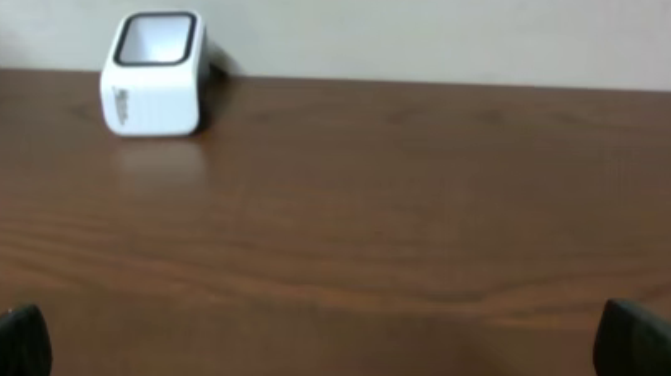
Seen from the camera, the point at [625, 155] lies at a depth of 47.5 centimeters.
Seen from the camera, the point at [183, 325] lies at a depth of 31.7 centimeters.
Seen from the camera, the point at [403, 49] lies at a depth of 58.0 centimeters.
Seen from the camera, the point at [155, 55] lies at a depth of 49.2 centimeters.
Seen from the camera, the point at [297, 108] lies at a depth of 54.9 centimeters.
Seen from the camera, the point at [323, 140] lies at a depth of 49.4 centimeters.
